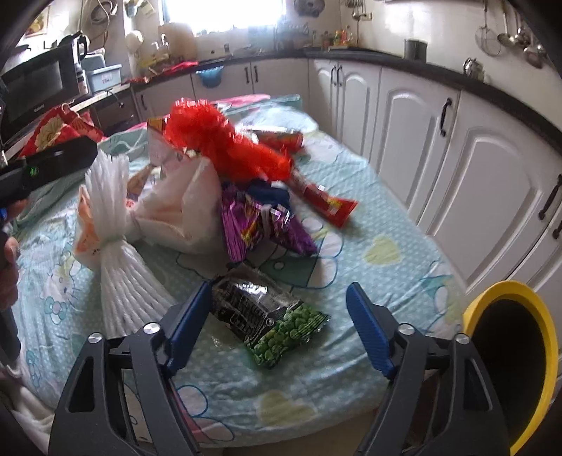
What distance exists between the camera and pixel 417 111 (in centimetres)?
54.0

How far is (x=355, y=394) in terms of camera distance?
0.302 ft

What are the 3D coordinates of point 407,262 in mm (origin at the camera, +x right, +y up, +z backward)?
(104, -27, -152)

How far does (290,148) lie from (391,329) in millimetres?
259

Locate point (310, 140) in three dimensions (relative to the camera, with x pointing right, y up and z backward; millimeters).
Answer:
(47, 133, -298)

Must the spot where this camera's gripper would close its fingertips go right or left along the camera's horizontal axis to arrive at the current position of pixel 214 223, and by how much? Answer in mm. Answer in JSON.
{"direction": "left", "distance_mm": 44}

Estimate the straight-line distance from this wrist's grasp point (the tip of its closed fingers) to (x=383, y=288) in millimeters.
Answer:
74

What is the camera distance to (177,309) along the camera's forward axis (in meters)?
0.085

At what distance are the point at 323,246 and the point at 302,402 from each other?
116mm

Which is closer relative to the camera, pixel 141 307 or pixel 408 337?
pixel 408 337

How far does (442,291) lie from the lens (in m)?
0.130

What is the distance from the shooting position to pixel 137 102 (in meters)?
1.067

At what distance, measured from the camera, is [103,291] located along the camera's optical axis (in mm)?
104

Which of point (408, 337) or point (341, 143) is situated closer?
point (408, 337)

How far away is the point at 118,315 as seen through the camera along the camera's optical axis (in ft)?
0.320

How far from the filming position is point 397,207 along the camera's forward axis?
0.198 meters

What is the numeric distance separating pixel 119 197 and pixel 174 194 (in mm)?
44

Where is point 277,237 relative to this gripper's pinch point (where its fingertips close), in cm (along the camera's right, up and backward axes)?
(-0.2, 3.1, -2.0)

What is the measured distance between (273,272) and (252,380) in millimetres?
78

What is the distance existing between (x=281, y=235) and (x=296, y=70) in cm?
157.7

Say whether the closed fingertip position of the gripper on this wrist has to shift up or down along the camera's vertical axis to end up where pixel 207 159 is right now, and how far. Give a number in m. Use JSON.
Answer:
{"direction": "up", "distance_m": 0.087}

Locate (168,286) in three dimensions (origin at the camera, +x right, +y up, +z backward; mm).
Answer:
(-86, -44, -149)

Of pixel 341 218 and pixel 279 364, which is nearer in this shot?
pixel 279 364

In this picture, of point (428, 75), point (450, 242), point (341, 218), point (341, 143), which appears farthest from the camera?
point (341, 143)

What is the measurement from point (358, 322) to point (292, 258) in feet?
0.253

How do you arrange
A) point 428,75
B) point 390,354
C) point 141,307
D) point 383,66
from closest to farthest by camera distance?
point 390,354, point 141,307, point 428,75, point 383,66

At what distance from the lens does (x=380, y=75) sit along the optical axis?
0.635 metres
